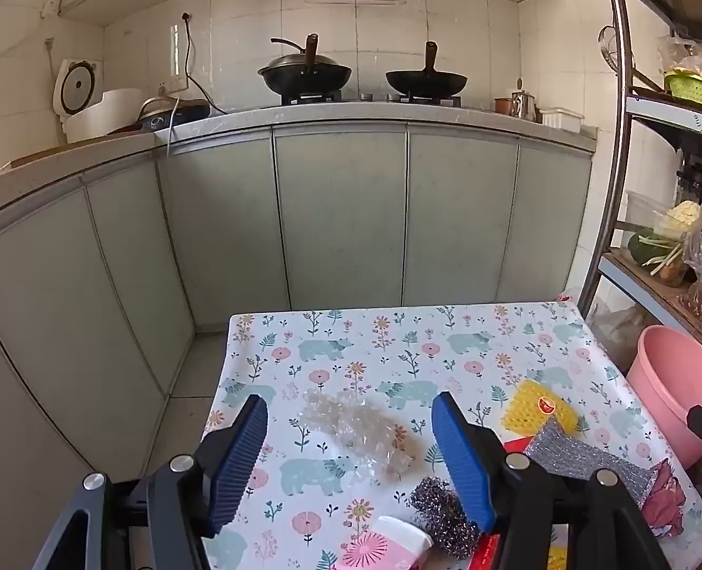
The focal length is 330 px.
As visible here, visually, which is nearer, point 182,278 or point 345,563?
point 345,563

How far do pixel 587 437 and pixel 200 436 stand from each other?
90.5cm

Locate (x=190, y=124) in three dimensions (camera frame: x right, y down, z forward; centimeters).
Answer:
(-46.7, -48.5, 79.2)

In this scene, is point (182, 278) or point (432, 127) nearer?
point (432, 127)

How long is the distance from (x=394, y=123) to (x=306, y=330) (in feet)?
2.43

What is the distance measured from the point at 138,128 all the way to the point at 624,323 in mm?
1445

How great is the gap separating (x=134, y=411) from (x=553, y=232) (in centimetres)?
151.6

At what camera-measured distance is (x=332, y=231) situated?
102.6 centimetres

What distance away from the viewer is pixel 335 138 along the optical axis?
0.89 meters

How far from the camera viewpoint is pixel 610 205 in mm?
560

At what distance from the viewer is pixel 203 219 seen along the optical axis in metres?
0.95

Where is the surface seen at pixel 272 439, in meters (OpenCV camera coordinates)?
(-0.074, 0.143, 0.273)

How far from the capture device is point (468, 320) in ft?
1.38

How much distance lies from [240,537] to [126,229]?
787 millimetres

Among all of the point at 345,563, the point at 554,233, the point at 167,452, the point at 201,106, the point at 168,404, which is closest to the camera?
the point at 345,563

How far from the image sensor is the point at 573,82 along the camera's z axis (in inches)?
36.88

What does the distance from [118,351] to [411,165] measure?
959mm

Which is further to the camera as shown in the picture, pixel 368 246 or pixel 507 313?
pixel 368 246

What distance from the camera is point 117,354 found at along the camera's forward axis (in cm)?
60.9

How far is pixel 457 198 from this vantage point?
1.01 m

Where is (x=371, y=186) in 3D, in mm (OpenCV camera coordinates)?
(62, -303, 969)

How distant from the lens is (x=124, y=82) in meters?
1.07

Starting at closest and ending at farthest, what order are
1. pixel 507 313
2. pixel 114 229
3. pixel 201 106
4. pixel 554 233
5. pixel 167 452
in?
1. pixel 507 313
2. pixel 114 229
3. pixel 167 452
4. pixel 201 106
5. pixel 554 233
